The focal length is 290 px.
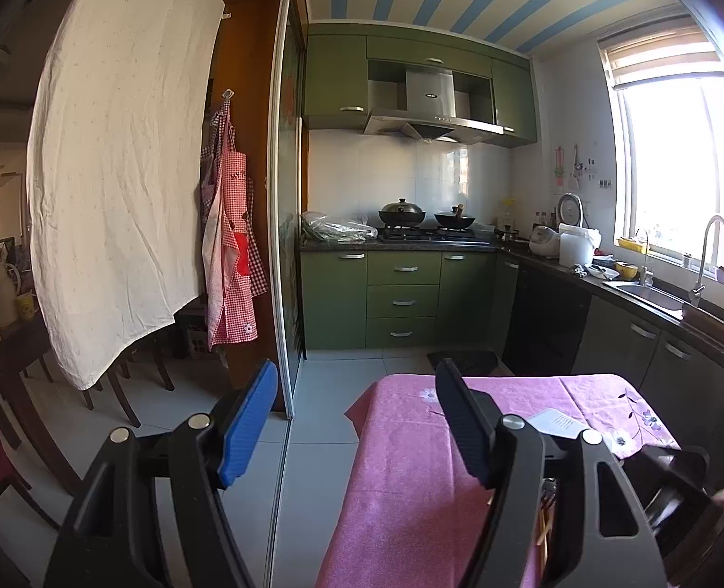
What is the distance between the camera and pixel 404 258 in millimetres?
1776

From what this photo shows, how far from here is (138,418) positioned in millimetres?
1159

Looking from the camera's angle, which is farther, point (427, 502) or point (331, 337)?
point (331, 337)

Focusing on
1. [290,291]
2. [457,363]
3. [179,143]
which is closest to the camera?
[179,143]

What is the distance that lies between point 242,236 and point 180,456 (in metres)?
1.111

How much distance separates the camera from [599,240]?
114.5cm

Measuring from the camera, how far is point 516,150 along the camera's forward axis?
2.045 metres

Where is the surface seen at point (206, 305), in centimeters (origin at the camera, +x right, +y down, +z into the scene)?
(-63.6, 4.6, 107.1)

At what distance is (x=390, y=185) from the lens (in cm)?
213.4

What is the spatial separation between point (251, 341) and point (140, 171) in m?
0.870

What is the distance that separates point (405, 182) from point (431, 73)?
912mm

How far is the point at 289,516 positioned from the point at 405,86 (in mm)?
2503

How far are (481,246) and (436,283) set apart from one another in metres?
0.395

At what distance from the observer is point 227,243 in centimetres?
102.5

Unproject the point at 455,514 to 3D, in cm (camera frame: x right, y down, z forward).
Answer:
(11.2, 25.9, 25.6)

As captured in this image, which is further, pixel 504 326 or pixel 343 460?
pixel 504 326

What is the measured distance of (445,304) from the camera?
1.893 meters

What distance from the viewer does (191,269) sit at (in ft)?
3.248

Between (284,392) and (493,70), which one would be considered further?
(493,70)

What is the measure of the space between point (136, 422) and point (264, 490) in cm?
84.6

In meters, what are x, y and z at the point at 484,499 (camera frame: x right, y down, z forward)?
(0.154, 0.255, 0.271)

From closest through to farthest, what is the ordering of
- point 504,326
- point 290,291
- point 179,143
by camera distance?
1. point 179,143
2. point 290,291
3. point 504,326

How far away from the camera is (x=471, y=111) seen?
6.466 feet
